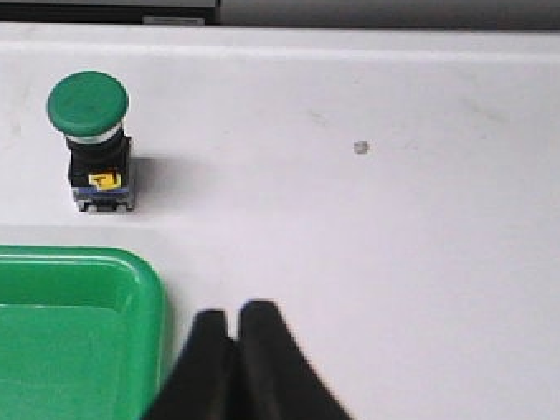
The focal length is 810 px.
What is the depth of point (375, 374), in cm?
38.5
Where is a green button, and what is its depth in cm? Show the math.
Position in the image: (88, 103)
Edges: (48, 104), (128, 104)
Apparent size = 128 - 48 = 80 px
True size ~ 3.7 cm
Depth = focal length * true size / apparent size = 810 * 3.7 / 80 = 37.5 cm
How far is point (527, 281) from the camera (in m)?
0.41
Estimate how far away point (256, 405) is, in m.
0.09
